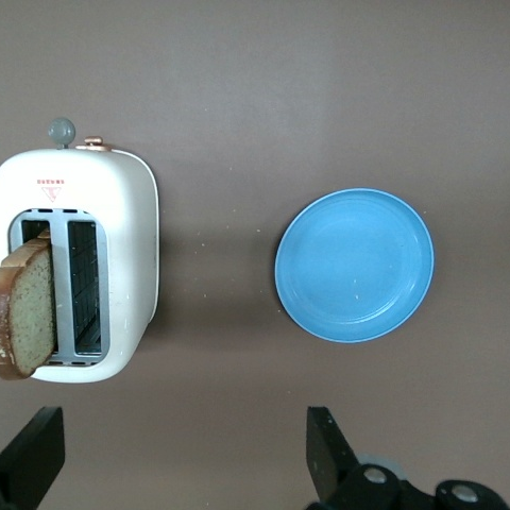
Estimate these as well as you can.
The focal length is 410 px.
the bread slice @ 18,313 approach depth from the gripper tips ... 15.8 centimeters
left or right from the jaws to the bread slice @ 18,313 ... left
